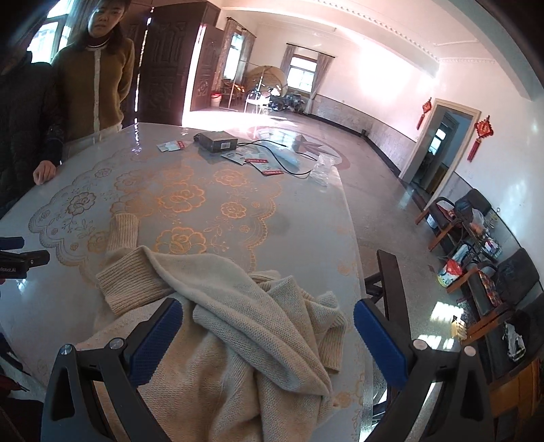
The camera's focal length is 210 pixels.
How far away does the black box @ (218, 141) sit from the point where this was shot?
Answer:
The black box @ (218, 141) sits about 61.1 centimeters away.
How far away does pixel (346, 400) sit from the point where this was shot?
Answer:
Pixel (346, 400) sits about 20.7 centimeters away.
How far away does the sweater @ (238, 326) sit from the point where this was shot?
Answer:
The sweater @ (238, 326) sits about 18.3 centimeters away.
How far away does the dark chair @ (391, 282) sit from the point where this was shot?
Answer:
The dark chair @ (391, 282) sits about 91.8 centimeters away.
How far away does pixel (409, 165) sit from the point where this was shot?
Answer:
Pixel (409, 165) sits about 392.8 centimeters away.
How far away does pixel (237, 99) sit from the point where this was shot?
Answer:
Pixel (237, 99) sits about 518.4 centimeters away.
